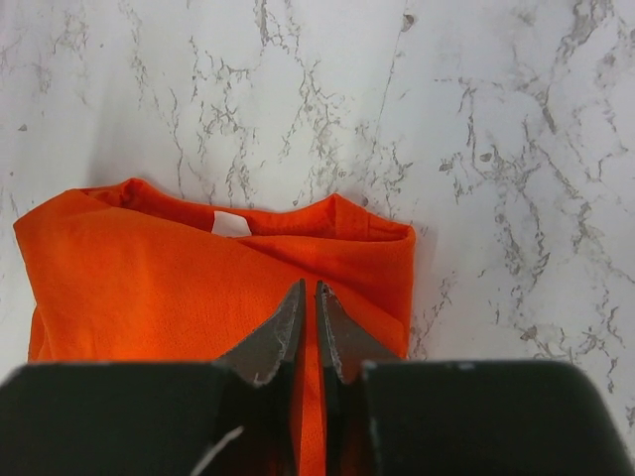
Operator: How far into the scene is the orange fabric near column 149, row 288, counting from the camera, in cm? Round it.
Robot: Somewhere near 18 centimeters.
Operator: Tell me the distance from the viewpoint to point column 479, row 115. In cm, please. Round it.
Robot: Roughly 16 centimeters.
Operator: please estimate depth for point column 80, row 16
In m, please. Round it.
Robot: 0.28 meters from the camera.
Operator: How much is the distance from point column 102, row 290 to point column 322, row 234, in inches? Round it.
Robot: 5 inches
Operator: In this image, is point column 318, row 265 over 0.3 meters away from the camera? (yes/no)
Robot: no
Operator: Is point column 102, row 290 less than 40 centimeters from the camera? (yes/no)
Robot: yes
